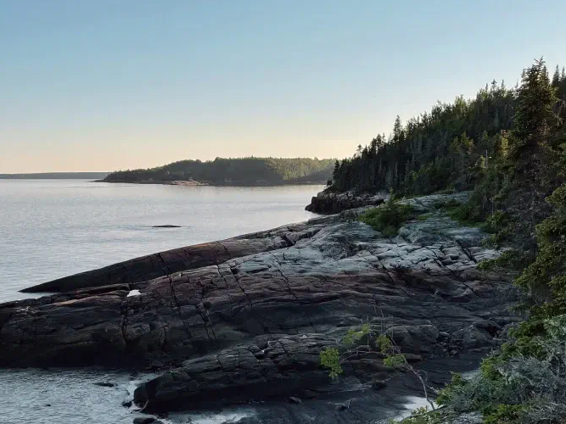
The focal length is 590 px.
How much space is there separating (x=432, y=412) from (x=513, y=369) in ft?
8.43

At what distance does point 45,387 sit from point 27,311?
25.4 ft

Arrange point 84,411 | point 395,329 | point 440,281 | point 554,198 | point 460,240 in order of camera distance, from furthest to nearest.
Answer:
point 460,240 → point 440,281 → point 395,329 → point 84,411 → point 554,198

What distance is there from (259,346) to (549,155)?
1689 centimetres

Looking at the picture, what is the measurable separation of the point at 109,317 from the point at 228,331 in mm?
7892

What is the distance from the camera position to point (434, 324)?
34.0 meters

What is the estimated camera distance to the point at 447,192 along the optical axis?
68310mm

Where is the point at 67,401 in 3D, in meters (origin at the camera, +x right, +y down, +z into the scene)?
(-10.61, 9.35, 27.83)

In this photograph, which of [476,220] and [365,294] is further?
[476,220]

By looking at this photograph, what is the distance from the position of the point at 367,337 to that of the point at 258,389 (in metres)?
7.13

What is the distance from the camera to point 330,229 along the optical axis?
178ft

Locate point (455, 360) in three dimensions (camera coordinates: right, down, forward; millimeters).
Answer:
(8956, 7797, 30013)

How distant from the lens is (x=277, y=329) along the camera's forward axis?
33800 millimetres

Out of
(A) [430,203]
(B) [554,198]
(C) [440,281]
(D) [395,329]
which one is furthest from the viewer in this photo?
(A) [430,203]

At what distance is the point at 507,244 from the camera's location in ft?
135

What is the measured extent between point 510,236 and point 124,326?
73.8 ft

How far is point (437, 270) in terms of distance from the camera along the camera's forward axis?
40278 millimetres

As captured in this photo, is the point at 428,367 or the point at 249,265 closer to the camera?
the point at 428,367

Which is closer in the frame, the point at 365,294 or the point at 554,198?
the point at 554,198

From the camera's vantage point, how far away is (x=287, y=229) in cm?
6155

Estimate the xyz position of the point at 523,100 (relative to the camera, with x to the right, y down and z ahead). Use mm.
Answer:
(10908, -4979, 27438)

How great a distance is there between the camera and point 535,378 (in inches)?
536

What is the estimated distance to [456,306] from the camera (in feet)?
119
